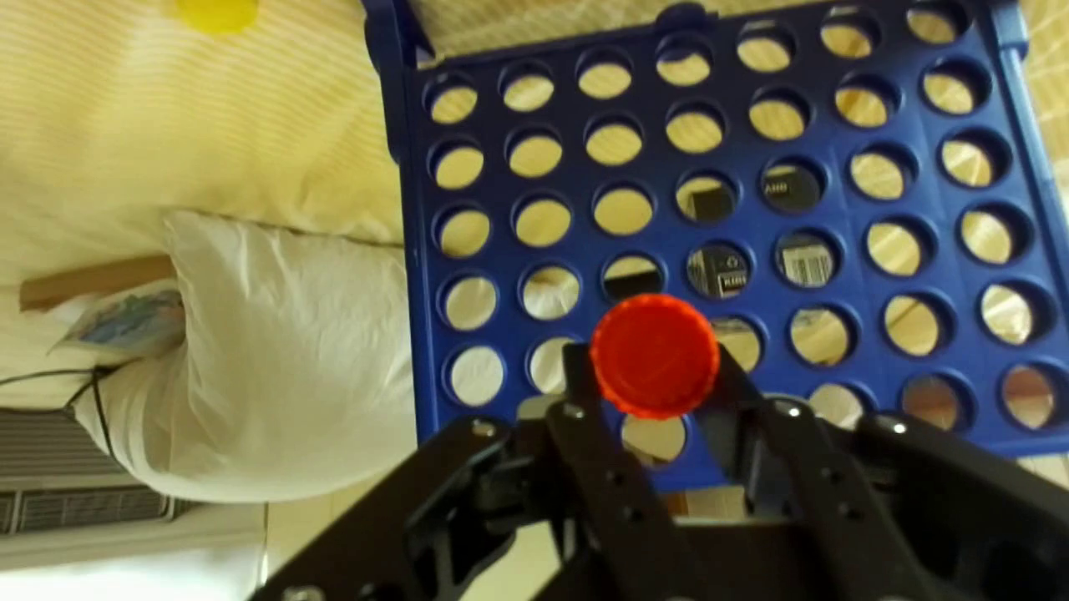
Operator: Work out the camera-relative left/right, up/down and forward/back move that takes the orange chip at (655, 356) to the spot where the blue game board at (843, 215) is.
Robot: Right by 9.0 cm, up by 4.8 cm, forward by 8.9 cm.
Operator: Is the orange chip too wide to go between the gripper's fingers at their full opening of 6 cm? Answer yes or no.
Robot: No.
